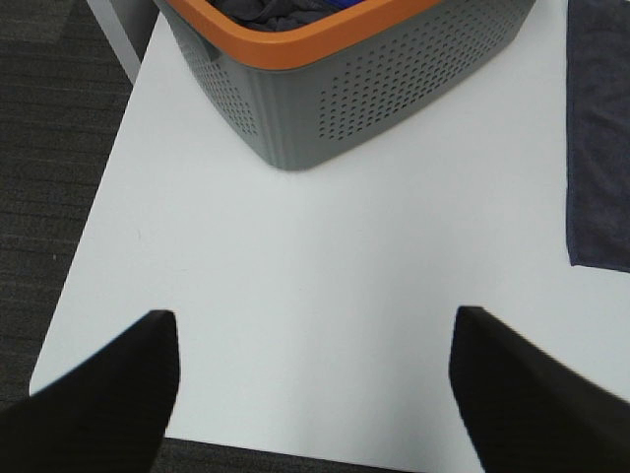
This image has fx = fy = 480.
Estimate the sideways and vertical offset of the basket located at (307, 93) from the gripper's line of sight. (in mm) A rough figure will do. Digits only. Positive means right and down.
[+0, -29]
